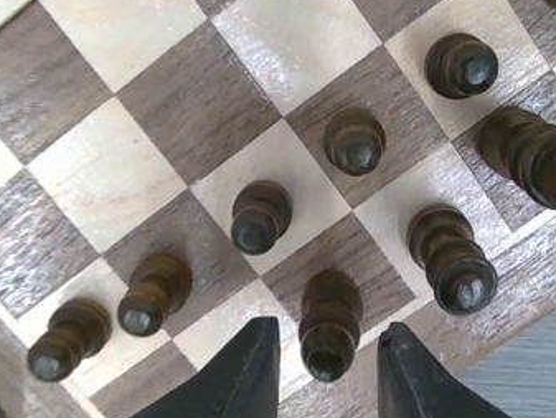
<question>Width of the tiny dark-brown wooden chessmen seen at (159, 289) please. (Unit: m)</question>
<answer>Something like 0.013 m.</answer>
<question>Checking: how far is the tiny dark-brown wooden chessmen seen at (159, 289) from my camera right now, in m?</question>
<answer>Looks like 0.172 m.</answer>
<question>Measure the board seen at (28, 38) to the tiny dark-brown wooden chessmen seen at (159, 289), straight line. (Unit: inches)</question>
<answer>2.7 in</answer>
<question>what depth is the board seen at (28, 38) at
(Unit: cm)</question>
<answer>It's about 17.5 cm away.</answer>
